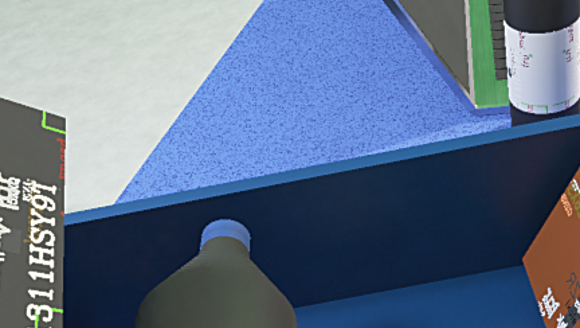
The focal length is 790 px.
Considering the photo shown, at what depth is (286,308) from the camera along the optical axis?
16.53 inches

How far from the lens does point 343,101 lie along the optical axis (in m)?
0.798

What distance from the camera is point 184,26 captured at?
2568 mm

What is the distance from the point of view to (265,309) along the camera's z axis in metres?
0.402

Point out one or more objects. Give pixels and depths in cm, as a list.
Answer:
- bottle (541, 11): 58.5 cm

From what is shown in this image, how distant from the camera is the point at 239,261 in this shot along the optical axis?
44.0 centimetres

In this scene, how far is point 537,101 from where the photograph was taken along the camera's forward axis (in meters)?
0.635

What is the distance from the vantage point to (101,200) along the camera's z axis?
6.289 ft

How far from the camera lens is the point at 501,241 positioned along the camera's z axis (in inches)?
21.64
